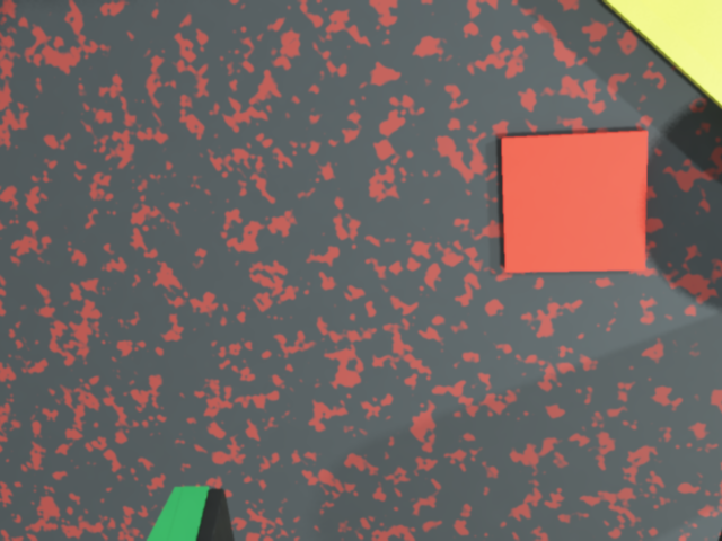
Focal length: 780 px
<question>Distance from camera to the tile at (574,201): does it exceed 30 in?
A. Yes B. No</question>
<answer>B.</answer>
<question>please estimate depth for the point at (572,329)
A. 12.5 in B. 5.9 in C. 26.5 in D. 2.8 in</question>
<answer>A.</answer>
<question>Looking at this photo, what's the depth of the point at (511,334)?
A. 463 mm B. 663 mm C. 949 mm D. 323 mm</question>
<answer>D.</answer>
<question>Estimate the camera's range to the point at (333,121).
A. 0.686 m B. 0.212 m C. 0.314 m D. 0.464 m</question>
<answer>C.</answer>
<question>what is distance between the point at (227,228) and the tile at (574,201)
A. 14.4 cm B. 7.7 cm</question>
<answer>A.</answer>
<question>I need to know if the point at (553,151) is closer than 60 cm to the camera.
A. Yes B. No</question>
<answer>A.</answer>
